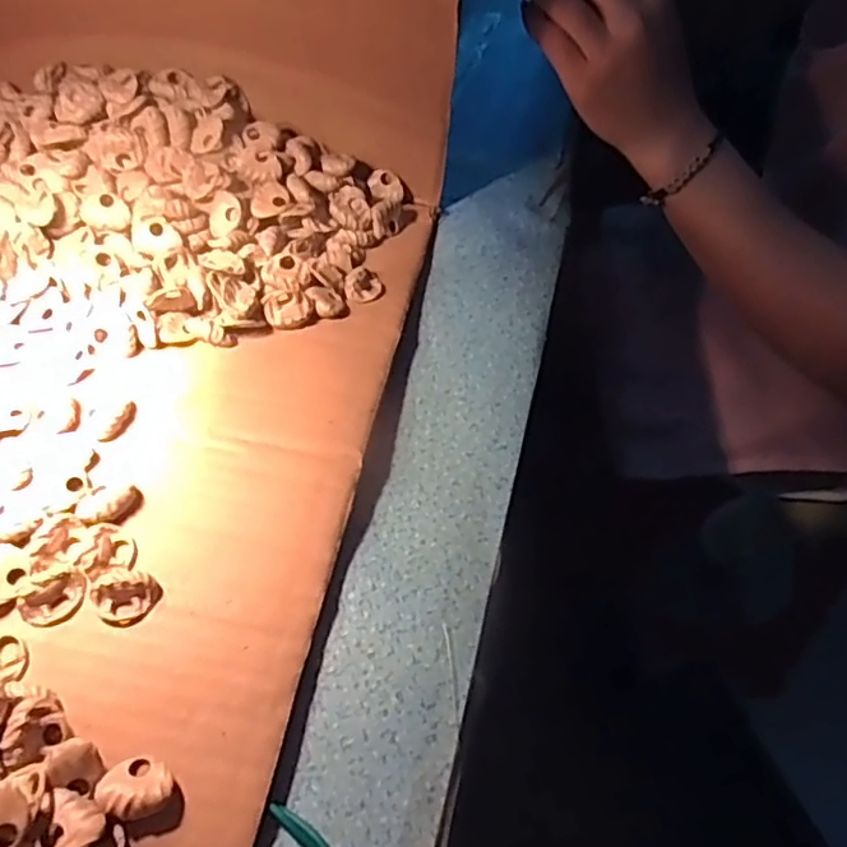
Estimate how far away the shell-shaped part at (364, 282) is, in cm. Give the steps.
Edge pixels: (344, 285), (383, 286)
Actual size ~ 2.1 cm
Size in the image = sqrt((383 - 344)**2 + (286 - 285)**2) = 39 px
Focal length ~ 720 px
Distance = focal length * actual size / size in the image = 720 * 2.1 / 39 = 38.8 cm
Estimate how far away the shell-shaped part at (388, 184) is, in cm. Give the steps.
Edge pixels: (367, 186), (403, 186)
Actual size ~ 2.2 cm
Size in the image = 403 - 367 = 36 px
Distance = focal length * actual size / size in the image = 720 * 2.2 / 36 = 44.0 cm
